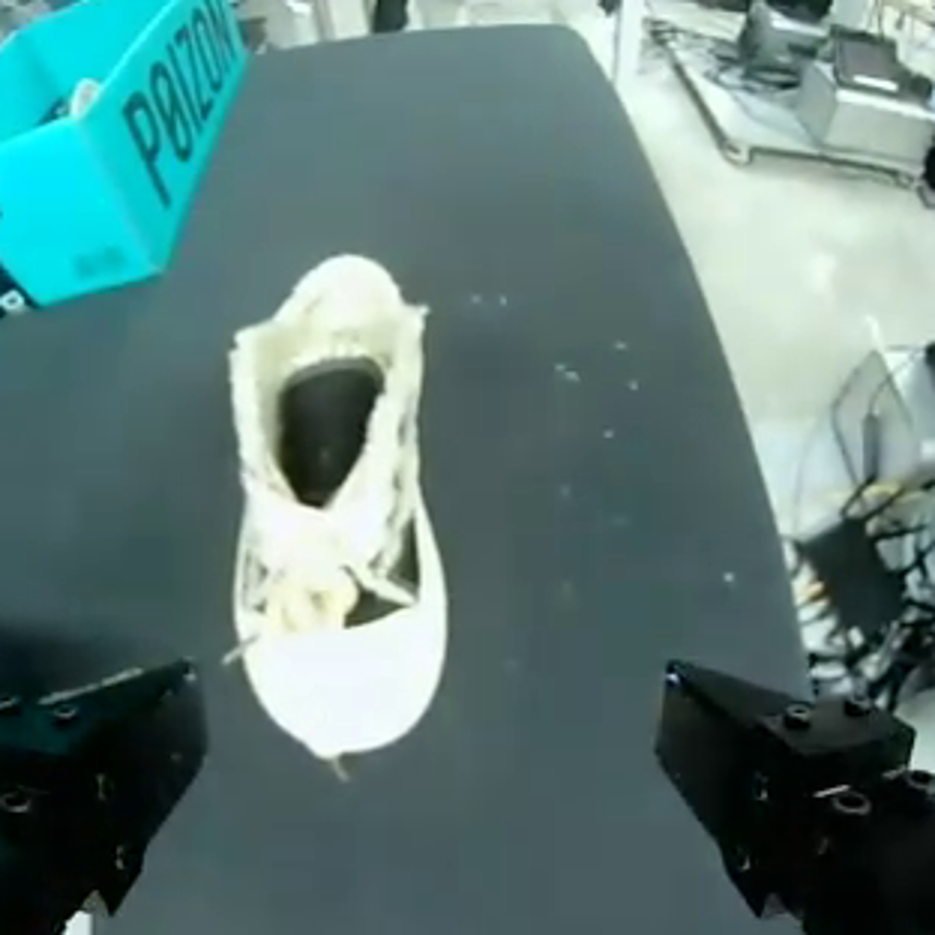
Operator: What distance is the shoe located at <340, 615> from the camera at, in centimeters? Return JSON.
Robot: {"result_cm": 24.4}
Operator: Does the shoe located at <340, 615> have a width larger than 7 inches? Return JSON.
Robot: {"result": false}
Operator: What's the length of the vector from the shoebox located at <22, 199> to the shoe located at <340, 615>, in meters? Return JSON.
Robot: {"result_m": 0.379}
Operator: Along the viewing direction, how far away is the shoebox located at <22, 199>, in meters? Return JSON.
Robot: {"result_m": 0.363}
